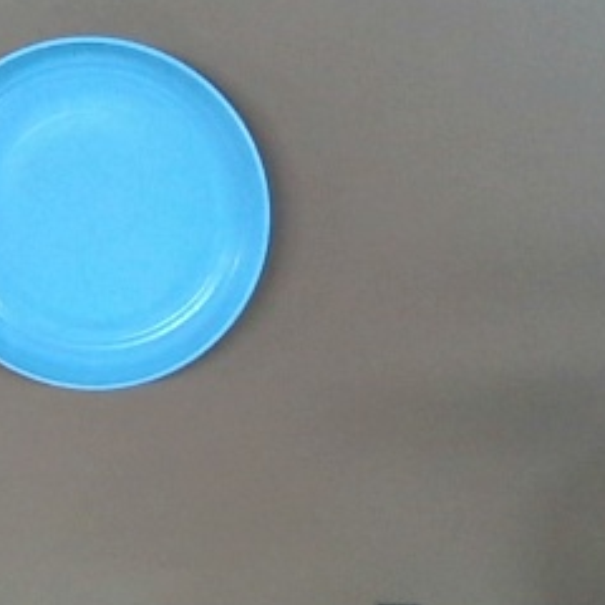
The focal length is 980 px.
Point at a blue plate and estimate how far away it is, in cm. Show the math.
Pixel: (89, 192)
Opposite edges: (90, 39), (90, 389)
Apparent span = 389 - 39 = 350 px
Physical span ≈ 20.0 cm
Depth = focal length * physical span / apparent span = 980 * 20.0 / 350 = 56.0 cm
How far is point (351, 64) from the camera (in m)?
0.546
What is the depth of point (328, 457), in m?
0.602
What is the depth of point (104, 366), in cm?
57.6
